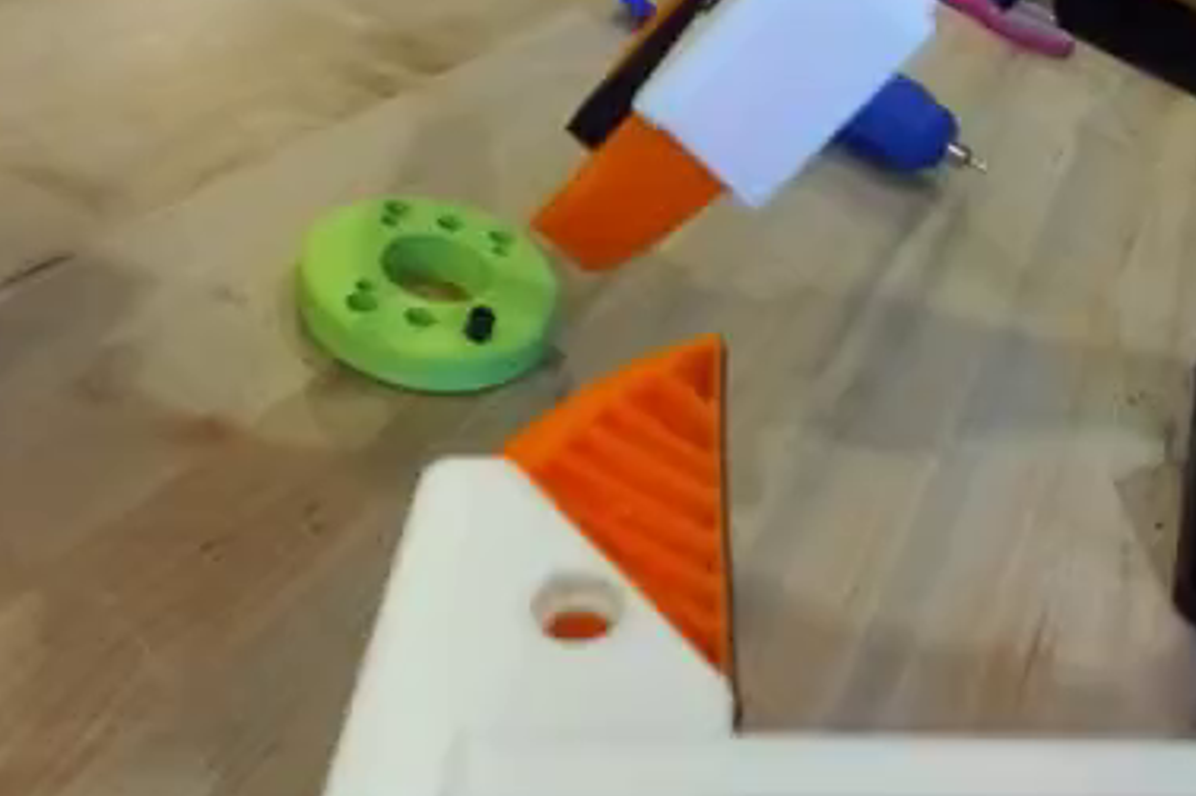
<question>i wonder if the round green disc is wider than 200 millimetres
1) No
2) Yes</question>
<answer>1</answer>
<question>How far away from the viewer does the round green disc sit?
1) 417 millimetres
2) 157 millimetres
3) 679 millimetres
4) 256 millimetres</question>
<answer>1</answer>
